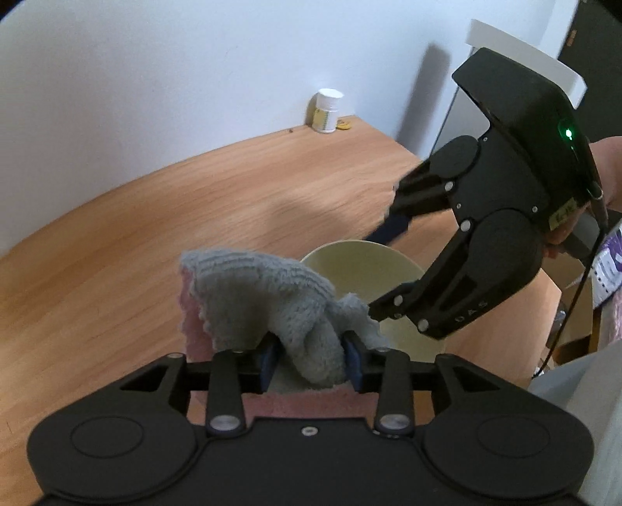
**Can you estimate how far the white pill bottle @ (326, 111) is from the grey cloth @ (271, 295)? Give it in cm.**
approx. 40.0 cm

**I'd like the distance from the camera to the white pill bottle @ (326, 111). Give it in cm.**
approx. 41.7 cm

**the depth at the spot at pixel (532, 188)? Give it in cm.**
approx. 10.6 cm

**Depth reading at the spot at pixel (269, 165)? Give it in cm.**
approx. 36.9 cm

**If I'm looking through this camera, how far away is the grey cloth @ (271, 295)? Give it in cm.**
approx. 10.8 cm

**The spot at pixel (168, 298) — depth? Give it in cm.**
approx. 23.5 cm

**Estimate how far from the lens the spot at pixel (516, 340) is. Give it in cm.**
approx. 27.2 cm

